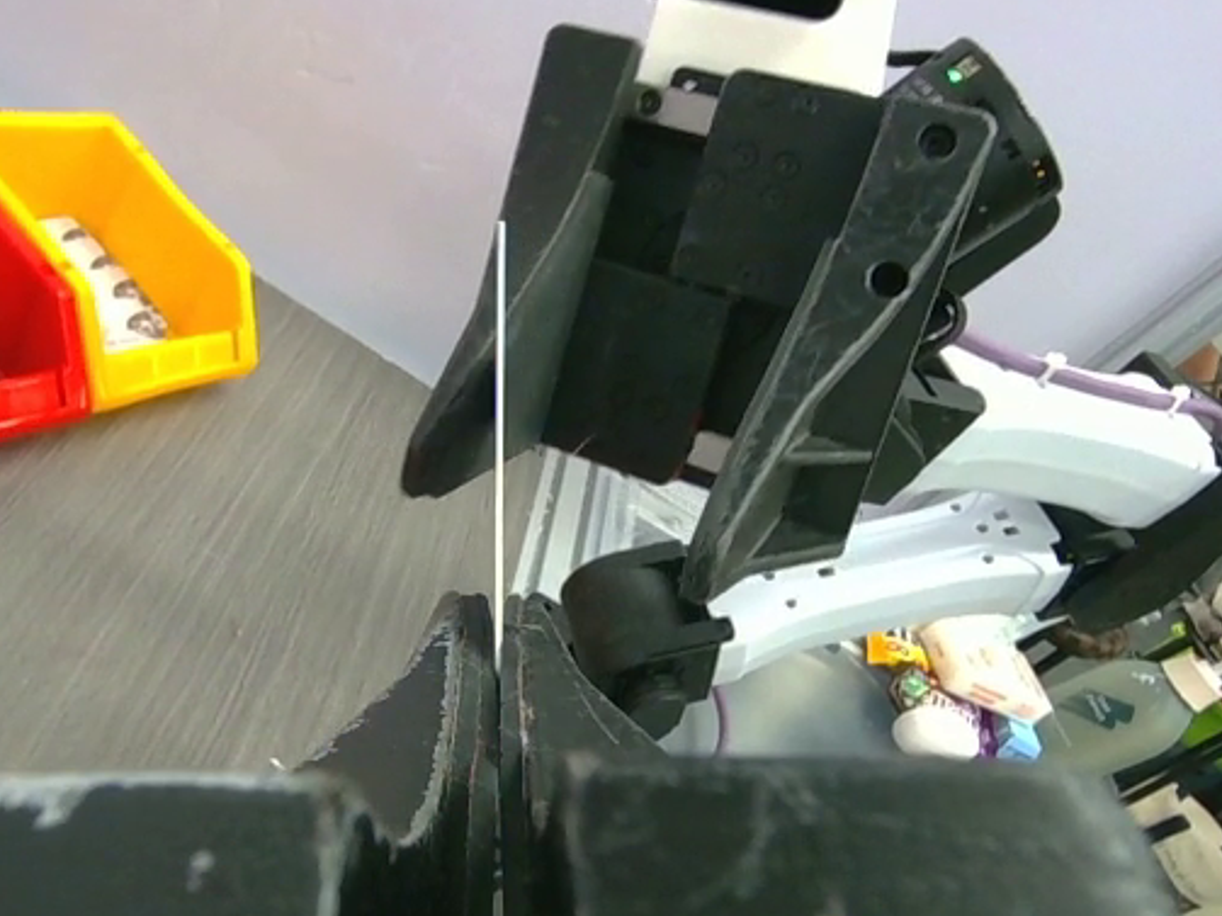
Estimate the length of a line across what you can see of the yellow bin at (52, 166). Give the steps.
True span ≈ 18.4 cm
Edges: (44, 113), (198, 384)
Span in the image = √((198 − 44)² + (384 − 113)²) = 312 px
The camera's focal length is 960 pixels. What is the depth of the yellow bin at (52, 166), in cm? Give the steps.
Depth = focal length × true span ÷ span in the image = 960 × 18.4 ÷ 312 = 56.6 cm
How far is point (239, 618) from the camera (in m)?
0.511
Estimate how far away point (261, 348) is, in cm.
66.0
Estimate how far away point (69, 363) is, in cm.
48.6
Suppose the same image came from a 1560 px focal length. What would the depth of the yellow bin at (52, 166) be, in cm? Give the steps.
Depth = focal length × true span ÷ span in the image = 1560 × 18.4 ÷ 312 = 92.0 cm
